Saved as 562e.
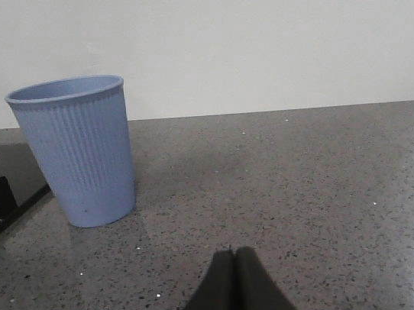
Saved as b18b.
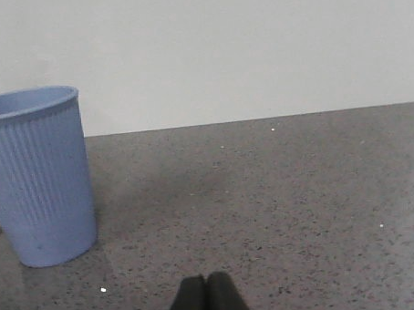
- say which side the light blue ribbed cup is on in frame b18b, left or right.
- left
